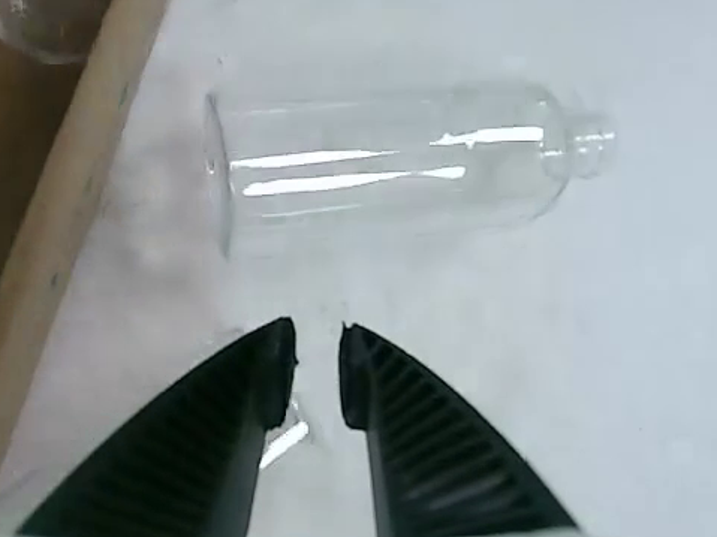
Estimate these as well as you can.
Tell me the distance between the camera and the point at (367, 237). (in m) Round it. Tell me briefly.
Somewhere near 0.22 meters.

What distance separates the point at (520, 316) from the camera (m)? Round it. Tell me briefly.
I'd say 0.23 meters.

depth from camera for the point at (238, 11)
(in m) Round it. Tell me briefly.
Looks like 0.22 meters.

